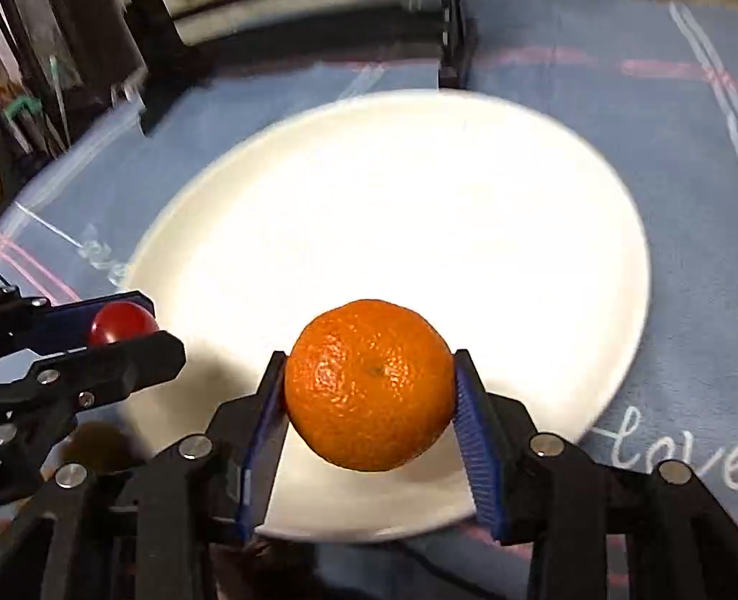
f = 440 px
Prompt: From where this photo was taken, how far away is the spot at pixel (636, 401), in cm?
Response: 15 centimeters

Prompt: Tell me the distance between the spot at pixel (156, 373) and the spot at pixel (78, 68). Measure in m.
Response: 1.60 meters

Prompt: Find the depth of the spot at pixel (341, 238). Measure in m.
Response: 0.24 meters

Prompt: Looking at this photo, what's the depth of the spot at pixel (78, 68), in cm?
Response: 114 centimeters

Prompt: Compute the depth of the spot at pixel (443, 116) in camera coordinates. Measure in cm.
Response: 25 centimeters

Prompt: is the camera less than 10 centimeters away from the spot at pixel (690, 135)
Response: no

